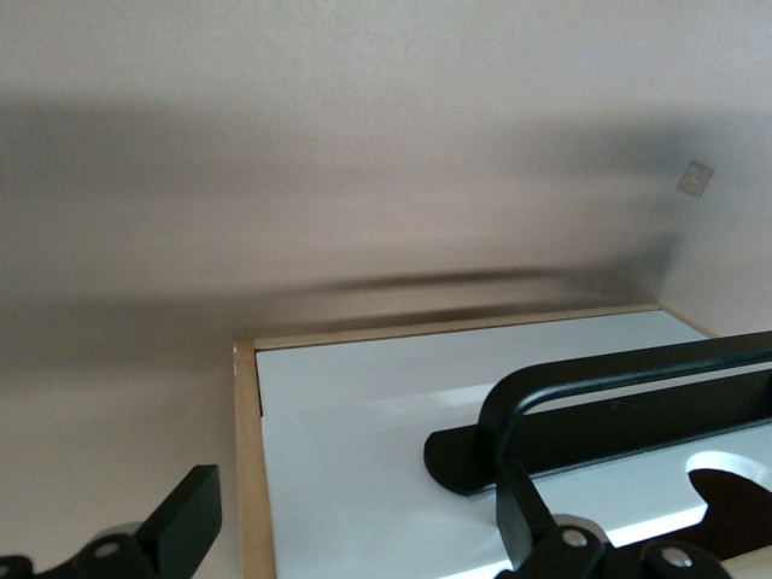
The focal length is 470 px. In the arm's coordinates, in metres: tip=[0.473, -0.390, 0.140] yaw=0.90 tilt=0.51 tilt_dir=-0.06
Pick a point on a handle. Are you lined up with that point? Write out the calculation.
Handle: pixel (603, 410)
Where the gripper would land: (297, 286)
Gap right in the picture ≈ 0.125 m
Gap up in the picture ≈ -0.027 m
Picture right, in the arm's axes = (cos(yaw), sin(yaw)) = (cos(0.90), sin(0.90)) = (0.622, 0.783)
Picture up, in the arm's axes = (-sin(yaw), cos(yaw)) = (-0.783, 0.622)
Move = gap right × picture right + gap up × picture up = 0.125 × (0.622, 0.783) + (-0.027) × (-0.783, 0.622) = (0.099, 0.081) m
Target = tip + move = (0.473, -0.390) + (0.099, 0.081) = (0.572, -0.309) m
Length of the move = √(0.099² + 0.081²) = 0.128 m
Lined up (within 0.02 m)? 0.128 ≥ 0.02, so no
